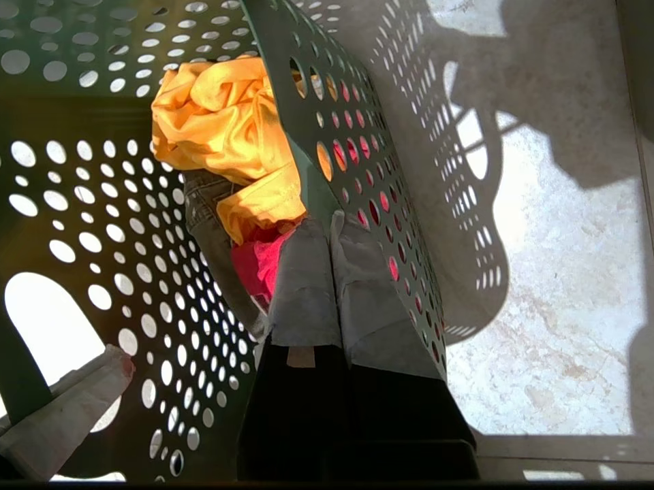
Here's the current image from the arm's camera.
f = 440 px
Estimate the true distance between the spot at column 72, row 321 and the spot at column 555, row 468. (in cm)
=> 73.6 centimetres.
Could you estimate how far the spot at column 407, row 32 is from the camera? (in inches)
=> 16.0 inches.
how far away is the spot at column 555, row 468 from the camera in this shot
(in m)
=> 0.469 metres.
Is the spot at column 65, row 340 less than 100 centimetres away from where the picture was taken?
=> Yes.
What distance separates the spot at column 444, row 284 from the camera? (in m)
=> 0.461 metres.
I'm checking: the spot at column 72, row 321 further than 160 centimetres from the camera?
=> No.
